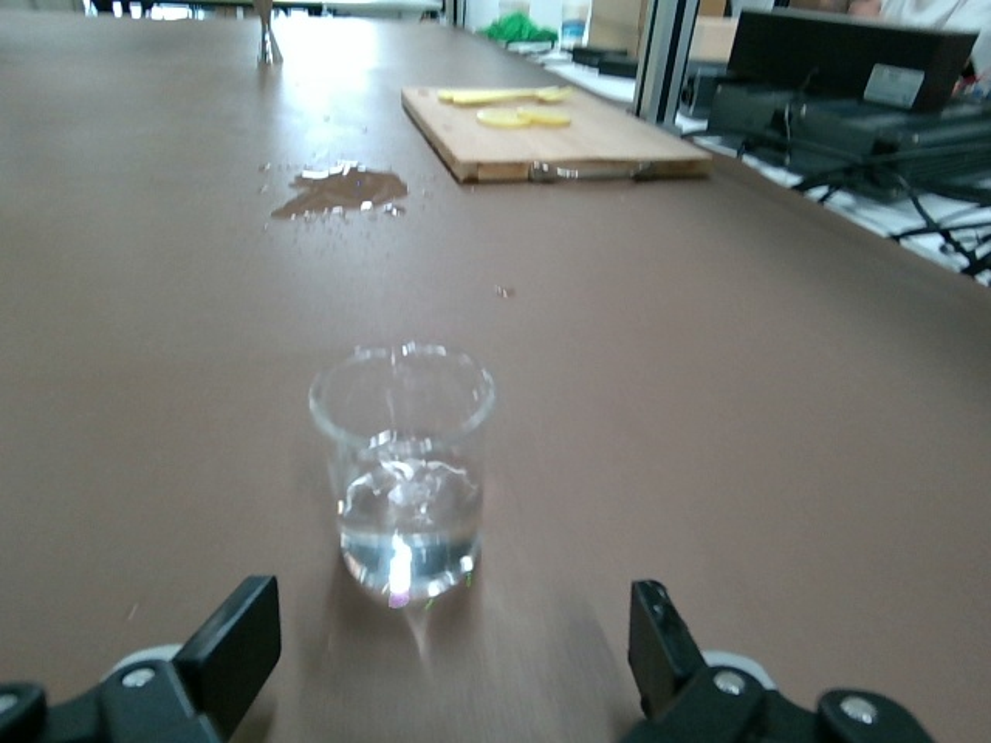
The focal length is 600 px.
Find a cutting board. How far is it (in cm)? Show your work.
Location: (607, 143)
Opposite edges: (424, 134), (681, 139)
Apparent span = sqrt((681 - 424)^2 + (139 - 134)^2) = 257 px
True span ≈ 25.4 cm
Distance from the camera = focal length * true span / apparent span = 600 * 25.4 / 257 = 59.3 cm
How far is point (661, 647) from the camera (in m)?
0.120
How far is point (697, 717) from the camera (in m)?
0.095
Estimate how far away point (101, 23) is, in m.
1.295
